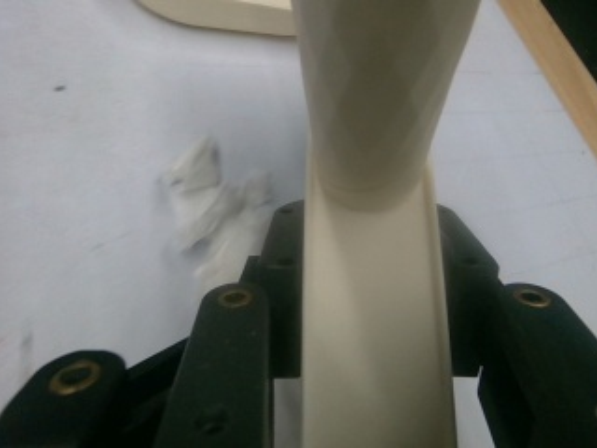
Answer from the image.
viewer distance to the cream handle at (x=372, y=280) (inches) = 3
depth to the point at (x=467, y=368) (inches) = 3
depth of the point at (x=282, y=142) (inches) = 7
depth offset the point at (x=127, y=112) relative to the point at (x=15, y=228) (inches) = 1
